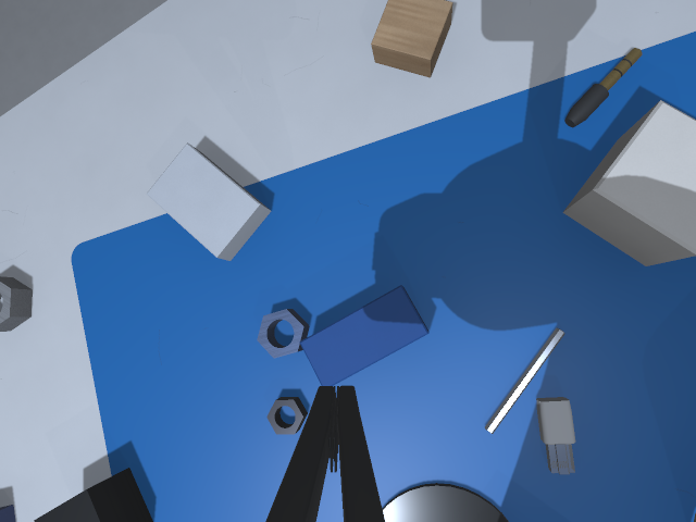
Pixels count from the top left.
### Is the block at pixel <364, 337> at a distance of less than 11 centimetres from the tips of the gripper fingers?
Yes.

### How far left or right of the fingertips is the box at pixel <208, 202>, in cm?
It's 8.3 centimetres left.

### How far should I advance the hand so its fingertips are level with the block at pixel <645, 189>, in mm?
Close to 65 millimetres.

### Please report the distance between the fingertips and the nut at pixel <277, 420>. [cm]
Something like 11.6 centimetres.

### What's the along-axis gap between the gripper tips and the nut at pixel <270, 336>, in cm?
10.3 centimetres in the pointing direction.

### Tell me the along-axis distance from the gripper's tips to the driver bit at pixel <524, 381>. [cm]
About 7.6 centimetres, forward only.

